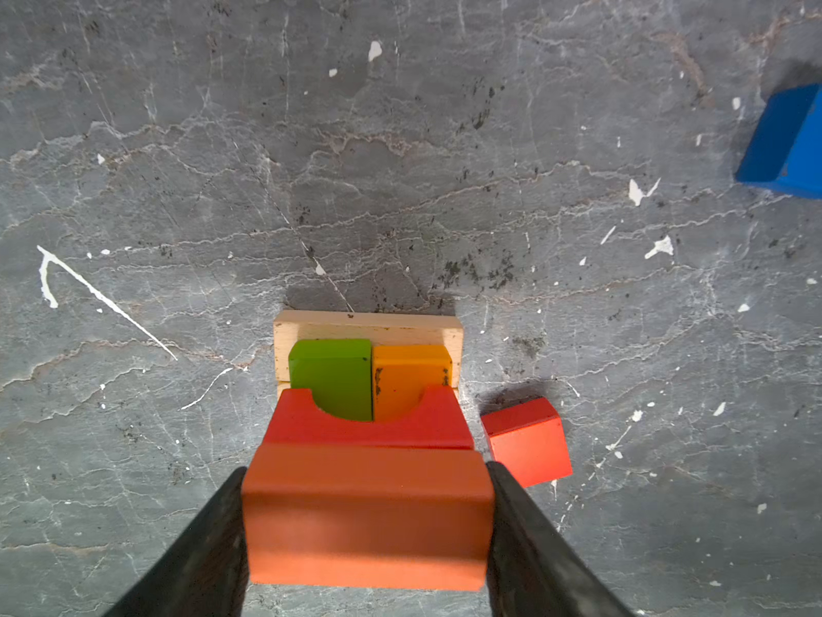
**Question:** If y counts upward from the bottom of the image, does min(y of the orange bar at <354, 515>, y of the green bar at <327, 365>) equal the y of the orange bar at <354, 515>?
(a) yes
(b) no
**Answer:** a

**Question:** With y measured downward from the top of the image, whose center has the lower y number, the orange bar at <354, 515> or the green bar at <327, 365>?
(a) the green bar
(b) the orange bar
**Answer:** a

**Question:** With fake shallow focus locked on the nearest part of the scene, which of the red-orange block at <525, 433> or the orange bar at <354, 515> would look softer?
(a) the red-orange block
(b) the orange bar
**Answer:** a

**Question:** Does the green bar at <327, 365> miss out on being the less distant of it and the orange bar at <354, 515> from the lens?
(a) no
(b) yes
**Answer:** b

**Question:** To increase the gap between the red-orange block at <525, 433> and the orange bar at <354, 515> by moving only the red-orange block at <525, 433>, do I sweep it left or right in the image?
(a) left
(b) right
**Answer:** b

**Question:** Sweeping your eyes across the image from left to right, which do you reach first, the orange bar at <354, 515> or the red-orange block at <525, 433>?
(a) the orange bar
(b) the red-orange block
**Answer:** a

